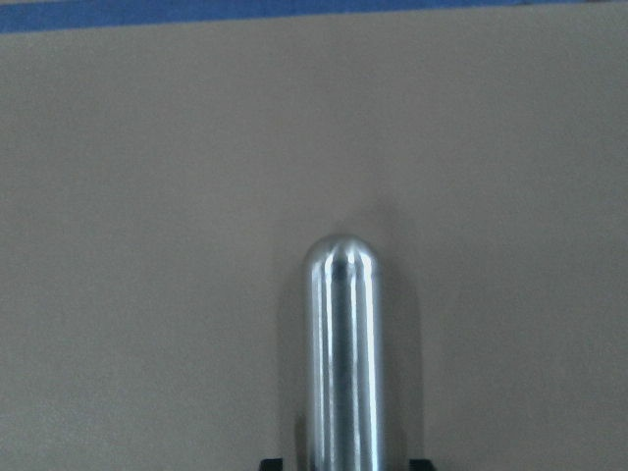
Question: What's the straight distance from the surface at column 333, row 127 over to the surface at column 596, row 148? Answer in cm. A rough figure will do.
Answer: about 9 centimeters

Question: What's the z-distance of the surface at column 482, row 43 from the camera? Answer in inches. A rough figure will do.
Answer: about 6 inches

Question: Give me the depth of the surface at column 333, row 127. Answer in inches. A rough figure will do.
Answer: about 6 inches

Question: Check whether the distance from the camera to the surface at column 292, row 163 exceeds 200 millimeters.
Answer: no

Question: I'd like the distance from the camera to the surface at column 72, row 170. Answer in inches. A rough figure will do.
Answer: about 6 inches

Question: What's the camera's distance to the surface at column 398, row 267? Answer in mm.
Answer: about 152 millimeters

